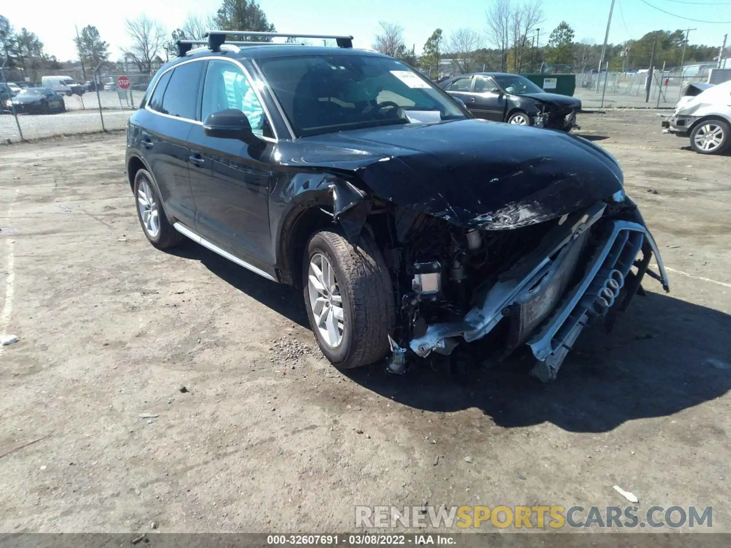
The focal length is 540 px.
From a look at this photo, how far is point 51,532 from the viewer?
7.77 feet

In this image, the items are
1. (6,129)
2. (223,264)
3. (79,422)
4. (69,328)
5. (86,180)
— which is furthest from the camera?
(6,129)

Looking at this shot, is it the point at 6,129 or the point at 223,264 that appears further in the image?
the point at 6,129

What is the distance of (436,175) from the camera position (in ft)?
9.48

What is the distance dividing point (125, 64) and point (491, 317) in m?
44.8

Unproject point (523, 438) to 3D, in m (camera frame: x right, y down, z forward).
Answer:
(0.83, 0.87, 2.87)

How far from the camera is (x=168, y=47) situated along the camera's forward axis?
26156 millimetres

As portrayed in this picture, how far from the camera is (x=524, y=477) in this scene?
2.60 metres

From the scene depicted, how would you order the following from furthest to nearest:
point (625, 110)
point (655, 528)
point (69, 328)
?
point (625, 110), point (69, 328), point (655, 528)

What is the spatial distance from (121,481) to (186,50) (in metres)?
4.42

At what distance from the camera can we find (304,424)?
3.06 m

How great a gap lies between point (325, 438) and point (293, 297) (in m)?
2.05

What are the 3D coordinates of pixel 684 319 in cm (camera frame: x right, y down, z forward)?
(241, 34, 410)

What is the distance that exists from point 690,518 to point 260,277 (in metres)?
3.96

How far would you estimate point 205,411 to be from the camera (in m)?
3.21

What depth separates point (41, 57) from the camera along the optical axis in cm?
6088

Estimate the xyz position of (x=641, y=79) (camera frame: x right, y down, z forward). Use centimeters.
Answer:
(1725, -1218, 3400)

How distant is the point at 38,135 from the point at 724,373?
20.7 meters

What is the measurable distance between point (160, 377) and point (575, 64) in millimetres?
56845

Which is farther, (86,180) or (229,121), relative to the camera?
(86,180)

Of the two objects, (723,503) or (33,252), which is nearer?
(723,503)

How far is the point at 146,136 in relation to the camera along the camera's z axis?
5516 millimetres

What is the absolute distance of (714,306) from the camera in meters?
4.28
